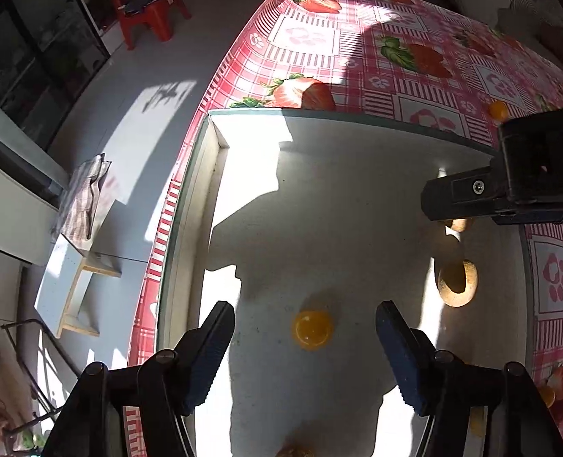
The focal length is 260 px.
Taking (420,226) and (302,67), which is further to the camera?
(302,67)

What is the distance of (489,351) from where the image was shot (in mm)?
114

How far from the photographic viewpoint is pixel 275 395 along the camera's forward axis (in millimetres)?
119

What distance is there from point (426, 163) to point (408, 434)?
17.8cm

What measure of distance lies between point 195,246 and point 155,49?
68.32 inches

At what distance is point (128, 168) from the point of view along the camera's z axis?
2.913ft

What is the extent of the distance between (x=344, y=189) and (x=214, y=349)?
0.118m

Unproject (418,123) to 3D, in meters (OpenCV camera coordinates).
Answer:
(0.112, -0.089, 0.183)

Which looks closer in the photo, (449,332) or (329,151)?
(449,332)

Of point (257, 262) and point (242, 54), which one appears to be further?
point (242, 54)

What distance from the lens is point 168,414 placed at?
0.050 m

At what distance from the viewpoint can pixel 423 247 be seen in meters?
0.142

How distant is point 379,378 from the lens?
118 millimetres

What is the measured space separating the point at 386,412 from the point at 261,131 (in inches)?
7.26

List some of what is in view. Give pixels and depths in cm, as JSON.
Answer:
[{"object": "white tray", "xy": [345, 185], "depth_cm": 15.9}, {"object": "round yellow fruit", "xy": [311, 330], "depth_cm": 11.7}]

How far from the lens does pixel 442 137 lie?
138 millimetres

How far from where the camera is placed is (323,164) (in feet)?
0.541

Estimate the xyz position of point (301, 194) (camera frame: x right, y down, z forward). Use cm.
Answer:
(1.2, -2.1, 15.8)
